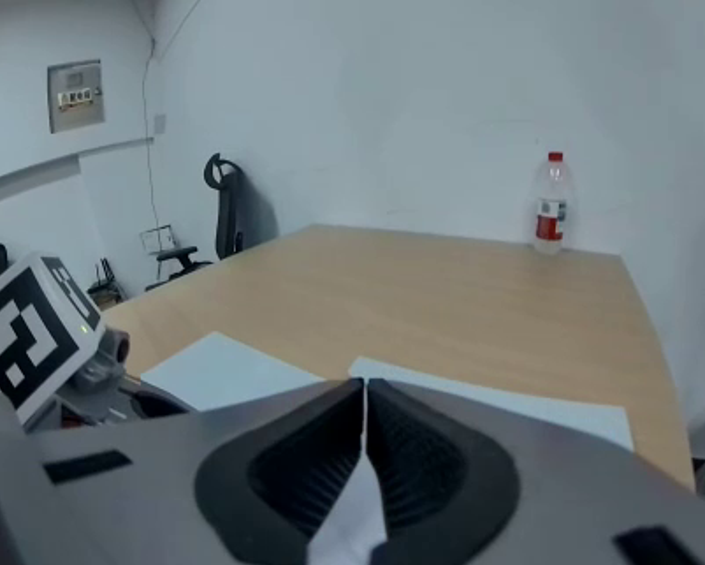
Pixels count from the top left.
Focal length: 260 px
Query: Which has more distance from the camera: pixel (255, 64) or pixel (596, 152)?
Result: Pixel (255, 64)
Query: Which has more distance from the camera: pixel (255, 314) or pixel (443, 182)?
Result: Pixel (443, 182)
Query: Which has more distance from the camera: pixel (352, 263) or pixel (523, 270)?
Result: Pixel (352, 263)
Query: Distance from pixel (614, 263) to pixel (352, 263)?
Result: 604 mm
